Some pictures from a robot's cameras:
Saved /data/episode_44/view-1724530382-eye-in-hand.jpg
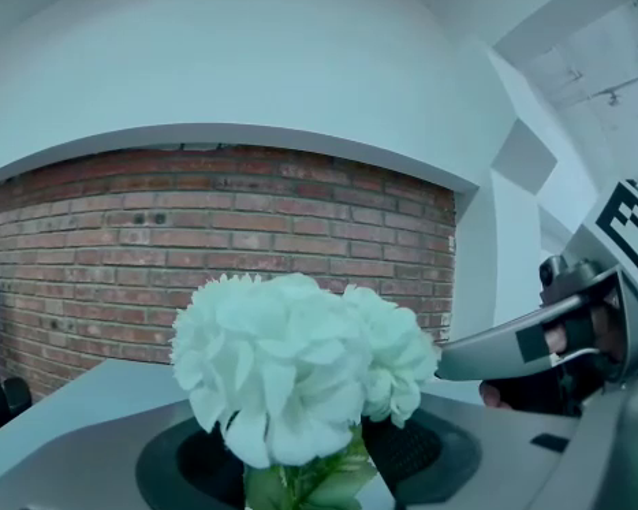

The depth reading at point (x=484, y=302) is 62.8 centimetres.
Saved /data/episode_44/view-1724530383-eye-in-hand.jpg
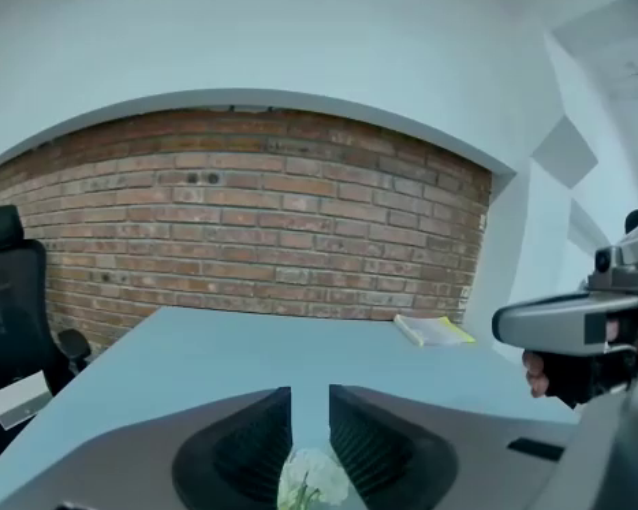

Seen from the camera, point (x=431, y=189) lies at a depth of 72.3 centimetres.
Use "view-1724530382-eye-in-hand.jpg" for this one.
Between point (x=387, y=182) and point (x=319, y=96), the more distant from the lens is point (x=387, y=182).
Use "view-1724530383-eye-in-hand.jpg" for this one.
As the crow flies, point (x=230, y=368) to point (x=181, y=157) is 66.0 centimetres.
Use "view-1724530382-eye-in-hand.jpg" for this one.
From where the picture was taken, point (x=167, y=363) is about 47.9 centimetres away.
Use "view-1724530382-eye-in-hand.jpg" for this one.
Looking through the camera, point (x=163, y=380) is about 39.1 centimetres away.
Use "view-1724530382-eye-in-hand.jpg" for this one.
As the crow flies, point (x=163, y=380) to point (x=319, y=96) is 89.6 centimetres.
